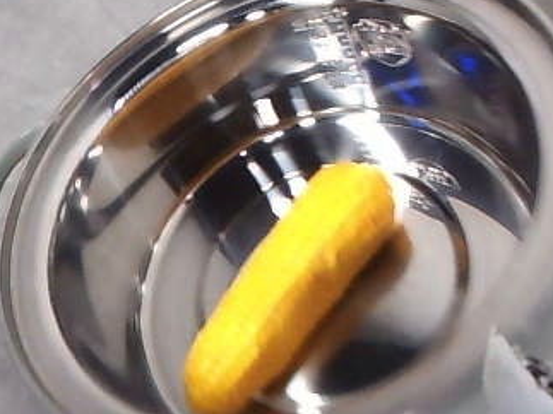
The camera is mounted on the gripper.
Q: Please verify whether the lens is less than 25 inches from the open steamer at (238, 195). (yes/no)
A: Yes
Q: Straight-line distance, the spot at pixel (43, 81) to the open steamer at (238, 195)? Roughly is fine.
A: 11 inches
Q: Range to the corn at (293, 286)? Roughly is fine.
A: 13 inches
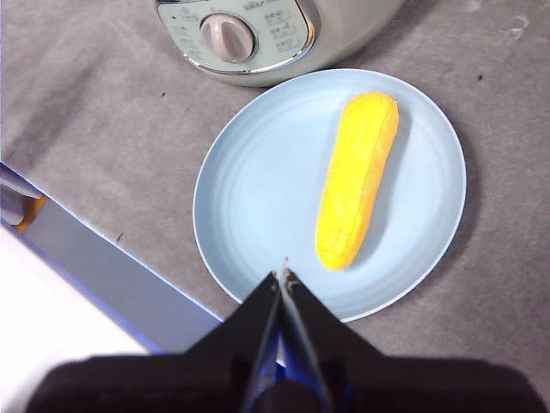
Q: Please verify whether the lens is less than 6 inches from the steamer at (259, 29). (yes/no)
A: No
Q: Straight-line distance, the light-blue plate at (250, 190) to the steamer at (259, 29)? Roughly is fine.
A: 5 inches
Q: Range to the yellow-orange corn at (358, 180)? Roughly is fine.
A: 10 inches
